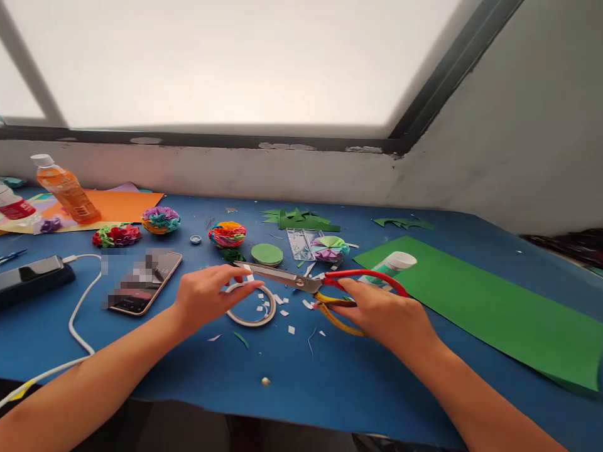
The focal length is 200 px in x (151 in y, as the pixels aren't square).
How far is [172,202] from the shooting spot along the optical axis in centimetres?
53.0

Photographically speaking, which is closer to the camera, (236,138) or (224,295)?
(224,295)

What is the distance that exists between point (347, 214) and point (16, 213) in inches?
34.46

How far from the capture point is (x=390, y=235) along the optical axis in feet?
2.08

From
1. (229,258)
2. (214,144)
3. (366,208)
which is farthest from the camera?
(366,208)

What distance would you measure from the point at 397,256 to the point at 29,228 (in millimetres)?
799

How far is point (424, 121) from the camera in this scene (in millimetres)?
623

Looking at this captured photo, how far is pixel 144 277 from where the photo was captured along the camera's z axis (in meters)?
0.28

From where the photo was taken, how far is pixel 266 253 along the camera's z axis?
41.6cm

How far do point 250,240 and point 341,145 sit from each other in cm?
41.8

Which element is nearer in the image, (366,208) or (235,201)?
(235,201)

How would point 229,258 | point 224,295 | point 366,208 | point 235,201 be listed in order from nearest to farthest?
point 224,295, point 229,258, point 235,201, point 366,208

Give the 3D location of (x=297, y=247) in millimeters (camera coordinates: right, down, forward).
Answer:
(-12, 64, 483)

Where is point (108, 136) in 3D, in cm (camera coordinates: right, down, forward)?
(-54.1, -35.8, 42.2)

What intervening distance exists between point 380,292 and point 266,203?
449mm

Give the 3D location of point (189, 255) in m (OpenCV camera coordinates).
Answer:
(-0.228, 0.086, 0.377)

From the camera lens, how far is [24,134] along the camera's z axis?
1.111 ft

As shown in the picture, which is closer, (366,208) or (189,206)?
(189,206)

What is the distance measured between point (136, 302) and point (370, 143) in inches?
28.62

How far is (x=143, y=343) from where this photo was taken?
0.17 meters

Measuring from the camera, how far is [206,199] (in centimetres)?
60.0

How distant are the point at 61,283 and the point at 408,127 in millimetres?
894

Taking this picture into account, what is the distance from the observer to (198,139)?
0.49 meters
